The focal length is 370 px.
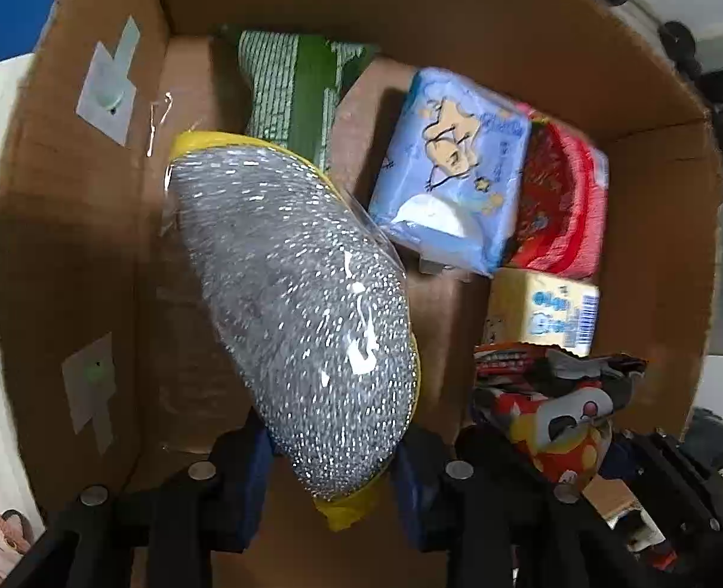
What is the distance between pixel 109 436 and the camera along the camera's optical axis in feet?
0.437

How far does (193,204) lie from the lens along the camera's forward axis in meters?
0.092

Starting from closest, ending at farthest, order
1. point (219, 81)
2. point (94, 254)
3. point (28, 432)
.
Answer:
point (28, 432), point (94, 254), point (219, 81)

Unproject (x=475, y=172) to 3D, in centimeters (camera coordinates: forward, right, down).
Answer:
(16.1, 5.4, -5.6)

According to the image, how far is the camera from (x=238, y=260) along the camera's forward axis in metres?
0.091

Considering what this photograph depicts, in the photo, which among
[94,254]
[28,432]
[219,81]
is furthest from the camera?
[219,81]

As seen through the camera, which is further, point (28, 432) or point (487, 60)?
point (487, 60)

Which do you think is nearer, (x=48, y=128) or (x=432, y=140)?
(x=48, y=128)

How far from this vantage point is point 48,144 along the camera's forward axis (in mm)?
79

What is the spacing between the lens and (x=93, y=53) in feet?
0.285

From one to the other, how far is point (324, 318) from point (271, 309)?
0.044 feet

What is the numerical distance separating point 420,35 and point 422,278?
0.421ft

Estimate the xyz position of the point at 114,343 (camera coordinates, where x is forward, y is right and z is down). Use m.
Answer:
(0.142, -0.114, 0.023)

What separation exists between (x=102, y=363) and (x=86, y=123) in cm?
10.1

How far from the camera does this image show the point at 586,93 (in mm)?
171

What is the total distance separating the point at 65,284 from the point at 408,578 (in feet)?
0.571

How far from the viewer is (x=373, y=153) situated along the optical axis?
176 millimetres

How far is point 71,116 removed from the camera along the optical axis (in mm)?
87

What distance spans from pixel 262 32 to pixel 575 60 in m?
0.161

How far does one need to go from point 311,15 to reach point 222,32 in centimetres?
4.7

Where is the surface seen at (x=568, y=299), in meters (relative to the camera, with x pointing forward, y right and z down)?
(0.170, 0.108, 0.002)

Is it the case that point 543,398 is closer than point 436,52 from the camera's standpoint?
Yes

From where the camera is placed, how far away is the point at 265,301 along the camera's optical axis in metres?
0.091
